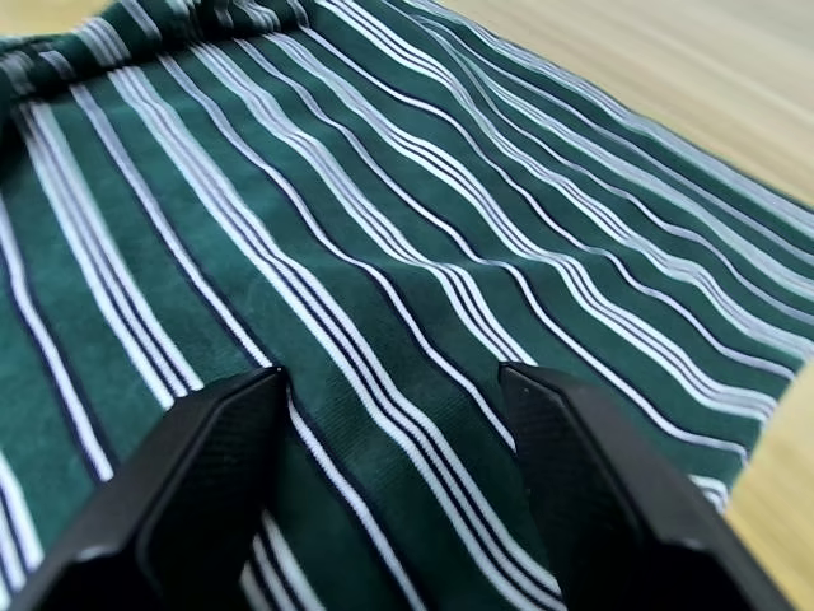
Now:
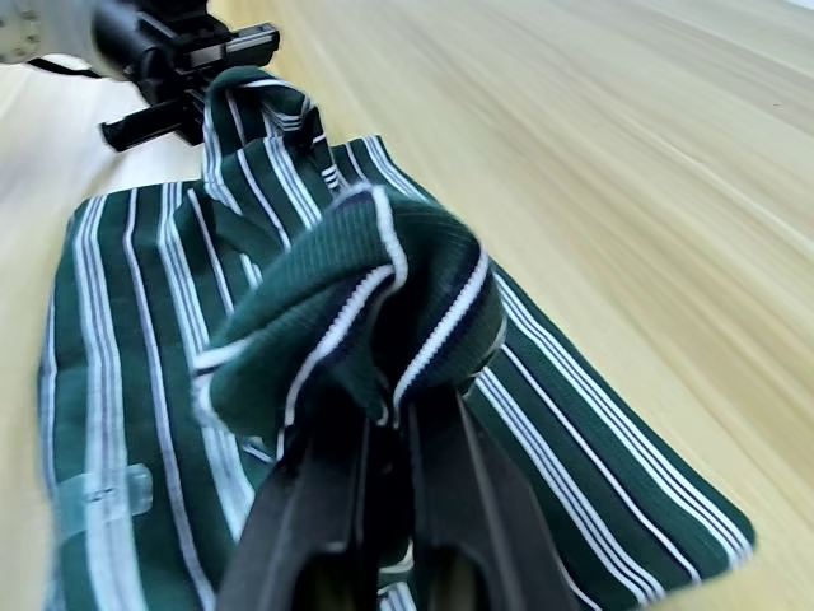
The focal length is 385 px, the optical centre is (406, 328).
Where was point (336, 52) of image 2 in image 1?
out of view
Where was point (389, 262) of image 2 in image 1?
moved
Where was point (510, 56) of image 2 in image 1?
out of view
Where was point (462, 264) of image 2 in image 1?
moved
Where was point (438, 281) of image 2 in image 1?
moved
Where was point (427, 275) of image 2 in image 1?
moved
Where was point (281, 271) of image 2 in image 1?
moved
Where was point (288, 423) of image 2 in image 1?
on the gripper
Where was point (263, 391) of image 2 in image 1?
on the gripper
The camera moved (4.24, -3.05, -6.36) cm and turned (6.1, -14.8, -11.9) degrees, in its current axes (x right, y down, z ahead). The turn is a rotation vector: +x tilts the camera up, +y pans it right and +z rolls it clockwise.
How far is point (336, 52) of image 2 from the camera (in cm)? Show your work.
Same point in image 1: out of view, so can't triangulate
Depth: about 39.3 cm
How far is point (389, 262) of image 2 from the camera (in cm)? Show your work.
Same point in image 1: it moved, so can't triangulate
Depth: about 6.6 cm
